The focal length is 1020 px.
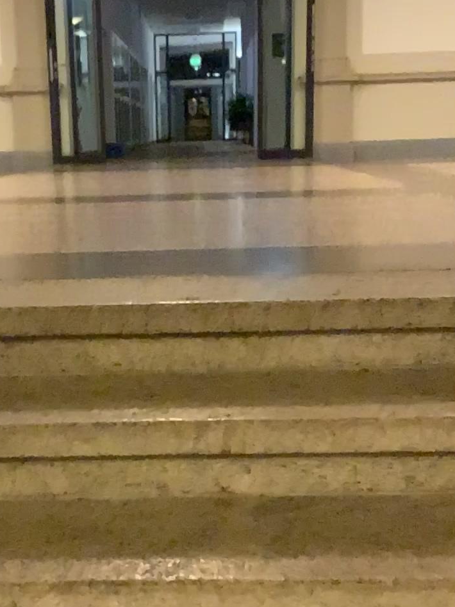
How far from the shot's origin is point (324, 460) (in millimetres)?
1826

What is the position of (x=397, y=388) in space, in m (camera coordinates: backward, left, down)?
(-2.00, -0.33, 0.16)

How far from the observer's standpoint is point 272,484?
1806 mm

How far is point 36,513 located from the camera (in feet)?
5.77

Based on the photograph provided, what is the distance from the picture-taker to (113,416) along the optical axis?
182cm

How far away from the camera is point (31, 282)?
2.25 m

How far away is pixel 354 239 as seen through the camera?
3.11 metres

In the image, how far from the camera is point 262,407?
184cm

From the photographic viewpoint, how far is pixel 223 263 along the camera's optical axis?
2.50 metres

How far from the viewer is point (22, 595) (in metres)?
1.50
